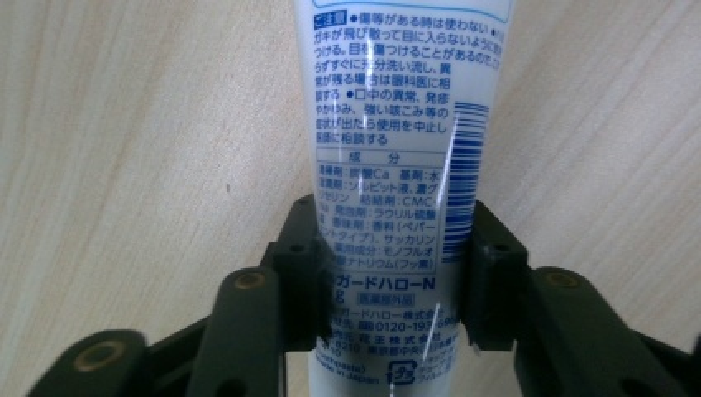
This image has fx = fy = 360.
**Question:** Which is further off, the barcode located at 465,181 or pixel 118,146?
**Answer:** Pixel 118,146, by depth.

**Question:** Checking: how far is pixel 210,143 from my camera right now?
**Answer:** About 107 millimeters from the camera.

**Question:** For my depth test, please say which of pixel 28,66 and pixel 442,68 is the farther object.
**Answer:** Pixel 28,66 is the more distant one.

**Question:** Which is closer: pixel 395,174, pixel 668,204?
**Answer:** That's pixel 395,174.

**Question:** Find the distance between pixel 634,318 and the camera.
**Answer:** It's about 122 millimeters away.

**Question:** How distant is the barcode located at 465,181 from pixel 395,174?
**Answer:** Roughly 15 millimeters.

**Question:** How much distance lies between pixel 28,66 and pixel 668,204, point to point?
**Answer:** I'd say 193 millimeters.

